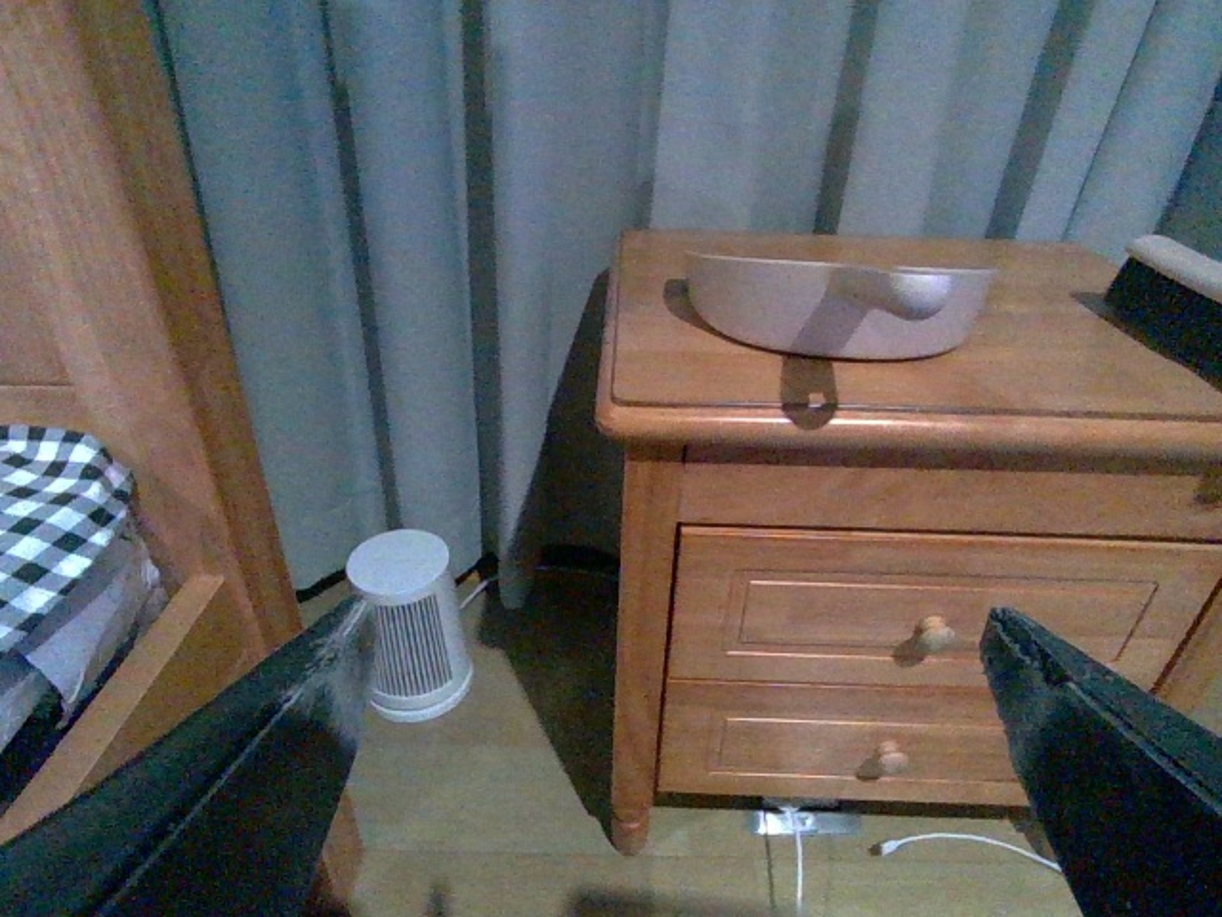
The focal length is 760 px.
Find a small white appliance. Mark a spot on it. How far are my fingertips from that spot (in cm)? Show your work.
Where the fingertips would meet: at (675, 627), depth ≈ 10.2 cm
Small white appliance: at (407, 623), depth ≈ 79.2 cm
Forward = object depth - fingertip depth = 79.2 - 10.2 = 69.0 cm
Right of the fingertips ≈ -21.8 cm
Down from the fingertips ≈ 14.2 cm
Straight-line distance = √(forward² + right² + down²) = √(69.0² + (-21.8)² + 14.2²) = 73.7 cm
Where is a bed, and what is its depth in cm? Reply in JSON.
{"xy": [58, 516], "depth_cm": 34.2}
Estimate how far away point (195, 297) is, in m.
0.403
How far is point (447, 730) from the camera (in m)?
0.829
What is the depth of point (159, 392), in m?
0.388
